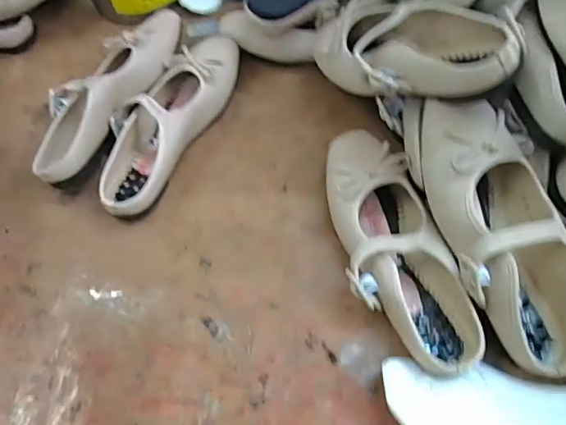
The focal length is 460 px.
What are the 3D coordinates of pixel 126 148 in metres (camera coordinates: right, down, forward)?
(-0.172, -0.070, 0.511)

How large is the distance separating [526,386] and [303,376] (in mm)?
182

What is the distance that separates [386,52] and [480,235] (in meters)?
0.18

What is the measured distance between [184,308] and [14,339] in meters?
0.17

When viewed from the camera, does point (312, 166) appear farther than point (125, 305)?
Yes

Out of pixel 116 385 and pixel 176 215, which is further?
pixel 176 215

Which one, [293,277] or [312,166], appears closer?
[293,277]

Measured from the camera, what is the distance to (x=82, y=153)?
1.615 ft

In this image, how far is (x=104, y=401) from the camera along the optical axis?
0.41m

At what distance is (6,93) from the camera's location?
59.6 centimetres

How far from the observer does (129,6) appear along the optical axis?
1.990 ft

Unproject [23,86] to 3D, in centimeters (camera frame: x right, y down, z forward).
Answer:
(-32.8, -15.9, 58.8)

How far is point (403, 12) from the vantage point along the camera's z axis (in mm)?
406

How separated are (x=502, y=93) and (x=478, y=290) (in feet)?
0.56

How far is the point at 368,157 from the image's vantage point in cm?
45.8

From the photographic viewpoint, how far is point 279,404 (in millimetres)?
397

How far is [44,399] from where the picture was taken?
0.41 meters

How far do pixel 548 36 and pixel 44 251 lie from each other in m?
0.50

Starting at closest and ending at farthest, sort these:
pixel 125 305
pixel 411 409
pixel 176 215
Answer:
pixel 411 409, pixel 125 305, pixel 176 215

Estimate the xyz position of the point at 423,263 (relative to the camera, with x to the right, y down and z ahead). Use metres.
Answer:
(0.130, 0.047, 0.431)

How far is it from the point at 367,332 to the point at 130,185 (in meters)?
0.29

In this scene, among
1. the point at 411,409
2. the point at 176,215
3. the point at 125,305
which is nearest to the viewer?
the point at 411,409

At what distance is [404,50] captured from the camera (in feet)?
1.30
